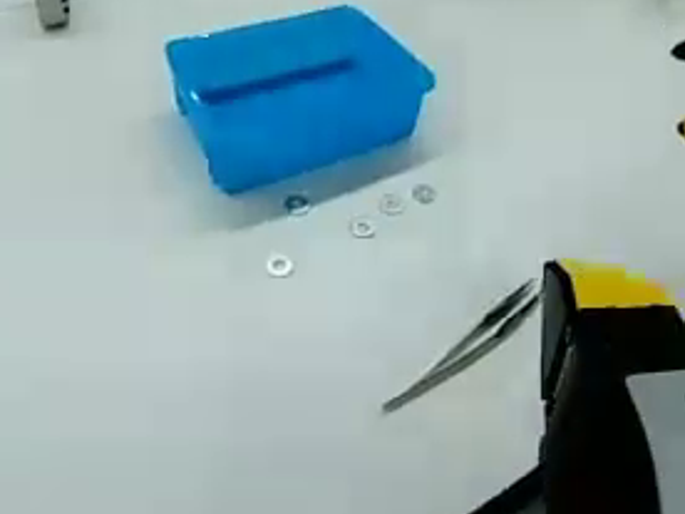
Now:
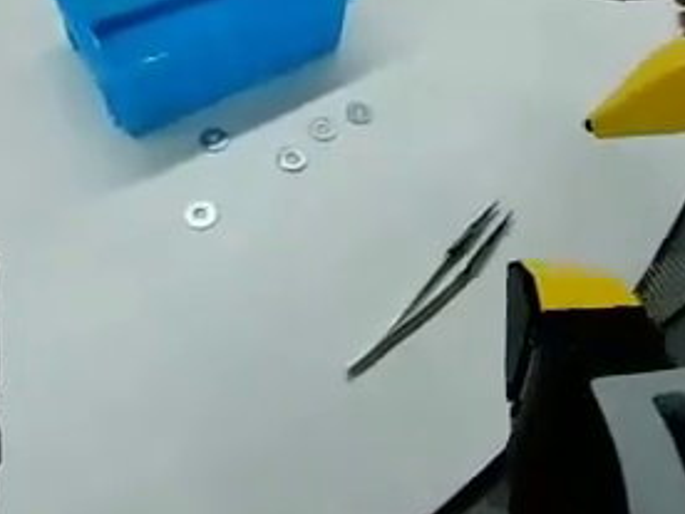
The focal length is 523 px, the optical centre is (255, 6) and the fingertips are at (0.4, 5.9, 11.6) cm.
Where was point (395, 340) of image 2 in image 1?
[429, 385]
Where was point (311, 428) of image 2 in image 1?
[347, 453]
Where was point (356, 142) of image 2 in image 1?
[419, 218]
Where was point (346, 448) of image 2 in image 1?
[374, 472]
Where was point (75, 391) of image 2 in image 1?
[143, 406]
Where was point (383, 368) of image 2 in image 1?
[415, 408]
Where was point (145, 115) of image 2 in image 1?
[240, 178]
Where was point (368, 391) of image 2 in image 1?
[400, 427]
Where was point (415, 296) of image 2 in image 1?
[450, 350]
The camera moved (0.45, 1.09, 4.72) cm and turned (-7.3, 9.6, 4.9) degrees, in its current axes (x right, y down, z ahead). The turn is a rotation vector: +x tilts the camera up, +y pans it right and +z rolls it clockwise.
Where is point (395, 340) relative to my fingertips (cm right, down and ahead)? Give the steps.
In image 1: (429, 385)
Lens distortion: too large to triangulate
Depth by eye ≈ 18.9 cm
Right of the camera ≈ 6.1 cm
Down from the camera ≈ 14.6 cm
Offset = (right, down, depth) - fingertips = (6.1, 14.6, 18.9) - (0.4, 5.9, 11.6) = (5.7, 8.7, 7.3) cm
Between the fingers? no
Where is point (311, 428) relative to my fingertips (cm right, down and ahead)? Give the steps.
In image 1: (347, 453)
Lens distortion: too large to triangulate
Depth by eye ≈ 15.7 cm
Right of the camera ≈ 2.2 cm
Down from the camera ≈ 16.7 cm
Offset = (right, down, depth) - fingertips = (2.2, 16.7, 15.7) - (0.4, 5.9, 11.6) = (1.8, 10.8, 4.1) cm
Between the fingers? no
